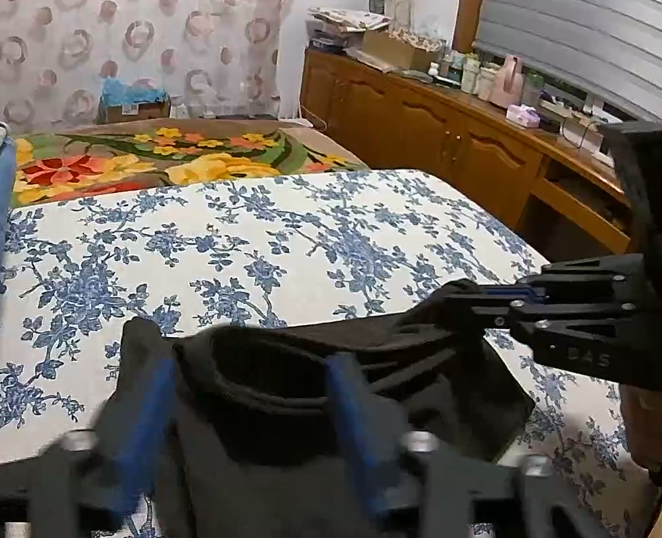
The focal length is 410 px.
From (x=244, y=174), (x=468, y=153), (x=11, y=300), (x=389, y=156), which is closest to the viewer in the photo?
(x=11, y=300)

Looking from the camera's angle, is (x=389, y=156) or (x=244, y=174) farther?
(x=389, y=156)

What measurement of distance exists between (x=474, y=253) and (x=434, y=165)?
4.355 ft

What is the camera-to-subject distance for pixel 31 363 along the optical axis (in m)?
0.186

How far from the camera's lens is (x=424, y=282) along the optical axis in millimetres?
346

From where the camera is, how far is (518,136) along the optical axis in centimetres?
129.9

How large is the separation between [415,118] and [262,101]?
36.21 inches

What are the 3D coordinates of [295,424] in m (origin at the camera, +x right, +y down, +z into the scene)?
(-0.015, 0.075, 0.187)

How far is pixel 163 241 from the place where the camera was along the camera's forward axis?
0.306 metres

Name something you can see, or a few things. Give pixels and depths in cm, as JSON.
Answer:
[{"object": "blanket", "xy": [167, 156], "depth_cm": 110.0}, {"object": "bed", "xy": [260, 242], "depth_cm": 33.7}]

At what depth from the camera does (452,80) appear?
1.754 m

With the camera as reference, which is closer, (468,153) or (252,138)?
(252,138)

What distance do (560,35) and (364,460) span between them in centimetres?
202.1

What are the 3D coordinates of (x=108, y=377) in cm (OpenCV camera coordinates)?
(-12.2, 6.2, 19.9)

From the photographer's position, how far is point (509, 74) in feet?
4.855

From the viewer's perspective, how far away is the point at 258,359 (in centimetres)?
19.0

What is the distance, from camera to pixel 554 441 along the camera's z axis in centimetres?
23.3

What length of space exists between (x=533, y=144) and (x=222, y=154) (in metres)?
1.049
